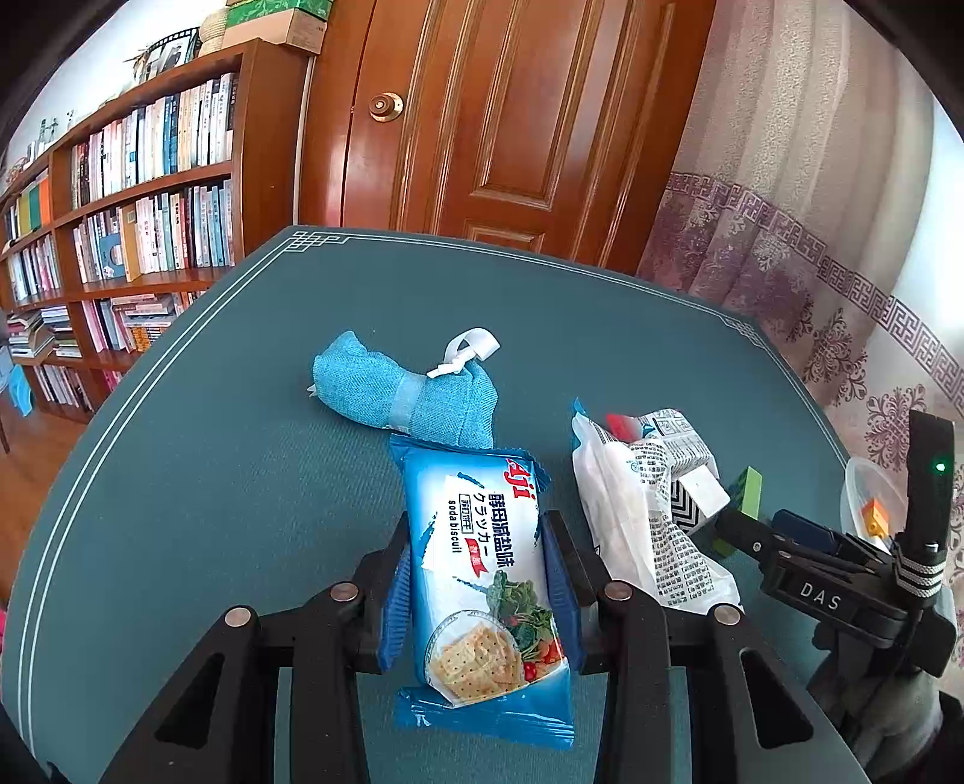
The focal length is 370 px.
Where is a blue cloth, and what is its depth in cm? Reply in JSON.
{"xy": [450, 409], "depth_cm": 18.8}
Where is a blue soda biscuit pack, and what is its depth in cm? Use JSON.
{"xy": [490, 657], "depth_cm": 8.5}
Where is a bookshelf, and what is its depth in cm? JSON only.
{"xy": [259, 151], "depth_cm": 46.4}
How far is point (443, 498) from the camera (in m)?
0.110
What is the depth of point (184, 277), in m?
0.599
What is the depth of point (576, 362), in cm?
29.6
